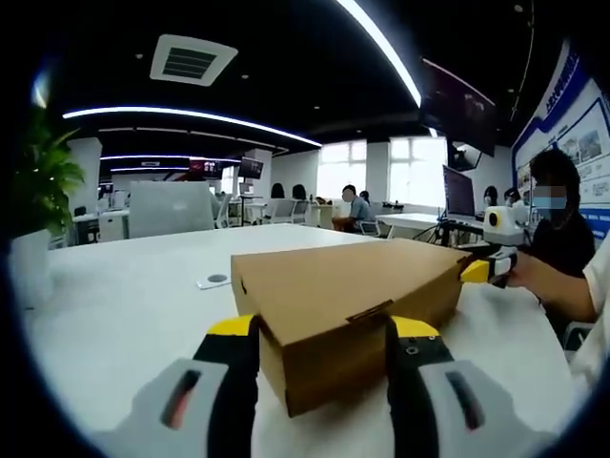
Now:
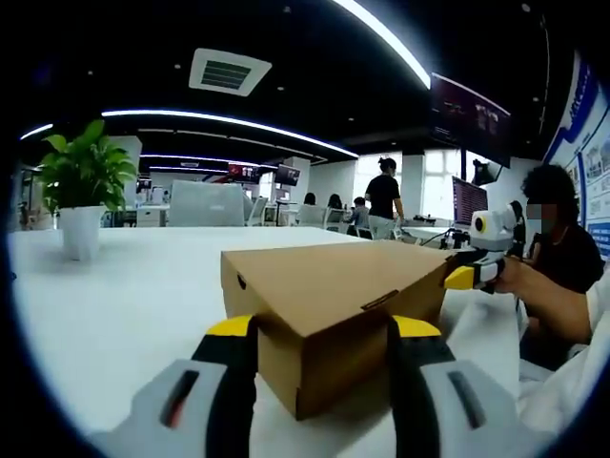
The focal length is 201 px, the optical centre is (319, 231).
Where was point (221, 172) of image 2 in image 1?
[182, 169]
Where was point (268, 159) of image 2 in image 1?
[229, 153]
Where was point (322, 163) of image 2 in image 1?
[284, 154]
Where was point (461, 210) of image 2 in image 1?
[452, 199]
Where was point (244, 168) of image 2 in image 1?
[206, 163]
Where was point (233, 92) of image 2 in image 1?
[195, 82]
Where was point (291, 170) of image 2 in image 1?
[254, 162]
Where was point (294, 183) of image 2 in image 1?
[258, 176]
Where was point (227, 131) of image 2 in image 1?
[188, 125]
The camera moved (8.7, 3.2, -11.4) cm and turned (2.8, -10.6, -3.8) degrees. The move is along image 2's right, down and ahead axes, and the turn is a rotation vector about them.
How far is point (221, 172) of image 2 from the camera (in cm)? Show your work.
In image 1: (182, 169)
Lens distortion: too large to triangulate
Depth ≈ 558.0 cm
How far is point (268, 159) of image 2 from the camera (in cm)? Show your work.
In image 1: (229, 153)
Lens distortion: too large to triangulate
Depth ≈ 607.0 cm
